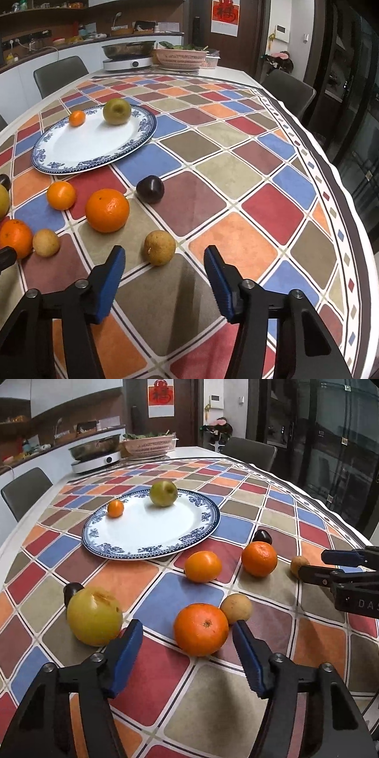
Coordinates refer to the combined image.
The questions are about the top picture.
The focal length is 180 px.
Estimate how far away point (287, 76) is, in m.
0.50
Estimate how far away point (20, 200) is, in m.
0.19
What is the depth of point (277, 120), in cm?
35.0
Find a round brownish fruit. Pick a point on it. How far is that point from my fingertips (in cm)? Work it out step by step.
Where the fingertips would meet: pixel (165, 250), depth ≈ 12.9 cm
Round brownish fruit: pixel (159, 247), depth ≈ 13.1 cm
Ahead = object depth - fingertip depth = 13.1 - 12.9 = 0.2 cm
Right of the fingertips ≈ -0.5 cm
Down from the fingertips ≈ -0.2 cm
Total distance = √(ahead² + right² + down²) = √(0.2² + (-0.5)² + (-0.2)²) = 0.6 cm
